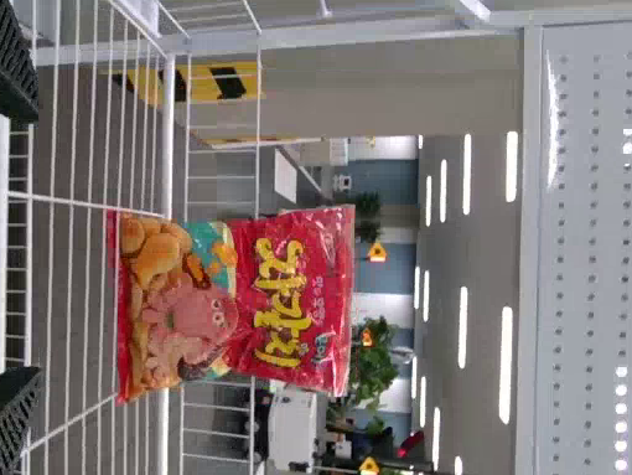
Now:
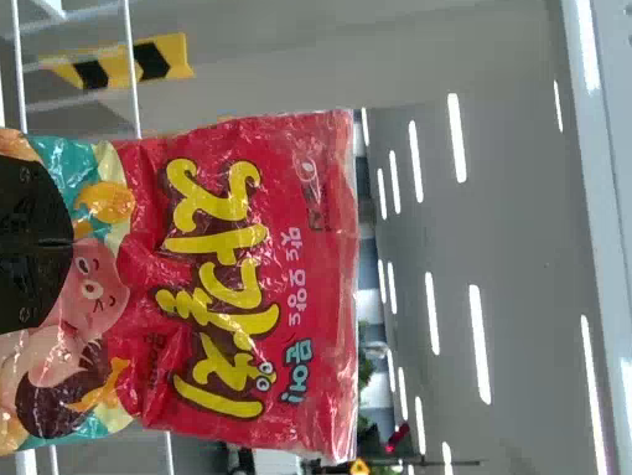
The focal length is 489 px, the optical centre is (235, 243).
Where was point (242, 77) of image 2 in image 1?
[307, 103]
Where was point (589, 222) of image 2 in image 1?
[519, 325]
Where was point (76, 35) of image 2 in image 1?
hidden
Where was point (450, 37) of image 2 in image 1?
[503, 89]
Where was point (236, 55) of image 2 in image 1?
[305, 87]
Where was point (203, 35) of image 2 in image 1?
[279, 66]
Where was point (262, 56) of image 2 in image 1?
[328, 89]
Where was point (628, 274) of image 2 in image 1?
[537, 359]
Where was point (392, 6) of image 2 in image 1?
[451, 61]
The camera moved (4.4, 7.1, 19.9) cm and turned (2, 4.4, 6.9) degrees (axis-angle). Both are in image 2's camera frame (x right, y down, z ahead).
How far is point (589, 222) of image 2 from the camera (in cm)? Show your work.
Match in image 1: (519, 325)
Lens distortion: small
With the camera's turn undone = (519, 325) rotated by (-2, -4.4, -6.9) degrees = (481, 308)
Shift in x = 481 - 589 = -108 px
Pixels from centre = 481 - 235 = 246 px
Depth = (focal length * move right - pixels from centre * move ahead) / shift = (489 * 4.4 - 246 * 19.9) / (-108) = (2151.6 - 4895.4) / (-108) = -2743.8 / (-108) = 25.4 cm
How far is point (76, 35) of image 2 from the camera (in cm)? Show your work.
Match in image 1: hidden, so can't triangulate
Estimated depth ~ 142.7 cm
